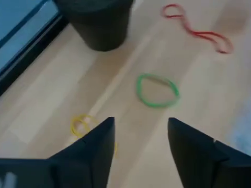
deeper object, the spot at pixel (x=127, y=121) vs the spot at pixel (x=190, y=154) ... spot at pixel (x=127, y=121)
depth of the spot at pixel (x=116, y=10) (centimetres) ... 20.9
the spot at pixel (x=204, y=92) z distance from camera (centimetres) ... 25.3
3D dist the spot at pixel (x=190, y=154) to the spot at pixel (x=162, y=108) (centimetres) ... 17.3
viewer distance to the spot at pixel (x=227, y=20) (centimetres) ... 30.6
